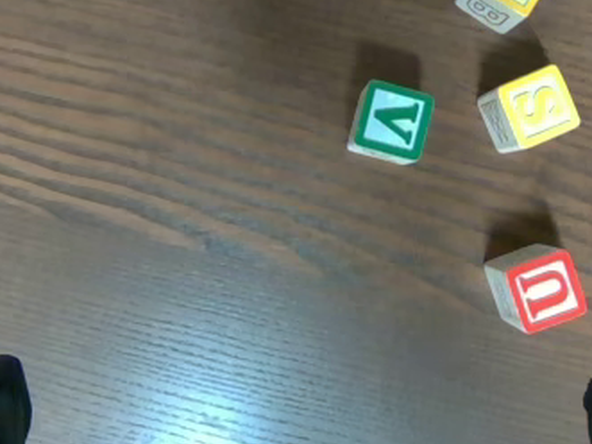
how far away is the point at [355, 287] from the camera in this shot
[cm] Answer: ~28.8 cm.
Tell me the distance from the viewpoint to the point at [81, 428]. [cm] Answer: ~29.0 cm.
From the camera, how far is the point at [176, 145], in cm? Answer: ~28.5 cm.
Find out if the point at [501, 158] is farther than 20 cm from the camera
(Y/N) Answer: Y.
Looking at this photo, what's the depth of the point at [269, 235], in cm? Answer: ~28.7 cm.
Q: distance between the point at [355, 287] and the point at [195, 290], in cm? Answer: ~7.8 cm.
